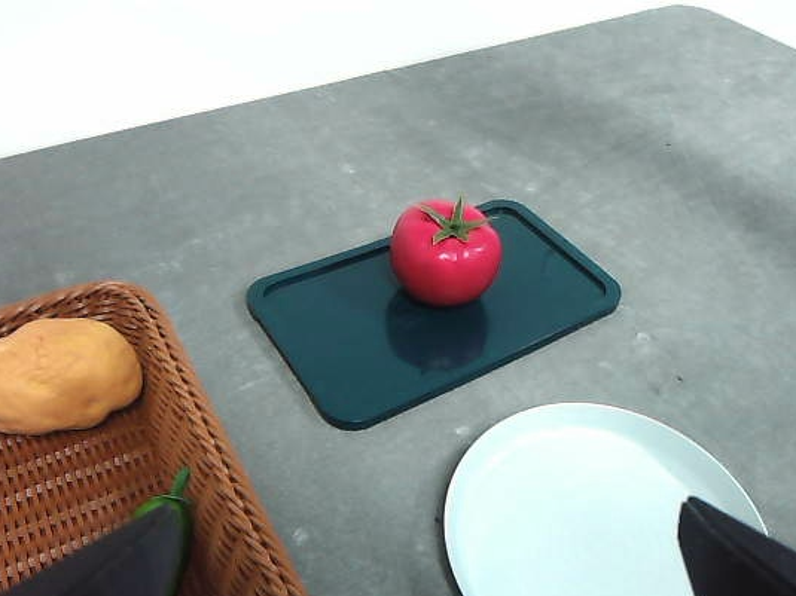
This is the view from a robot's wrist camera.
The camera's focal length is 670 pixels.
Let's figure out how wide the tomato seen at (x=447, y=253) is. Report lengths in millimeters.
83 millimeters
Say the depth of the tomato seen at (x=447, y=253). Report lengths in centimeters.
That's 48.1 centimeters.
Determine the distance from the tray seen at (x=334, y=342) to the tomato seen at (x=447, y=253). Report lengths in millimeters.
I get 104 millimeters.
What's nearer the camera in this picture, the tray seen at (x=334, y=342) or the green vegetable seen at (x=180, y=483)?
The green vegetable is closer to the camera.
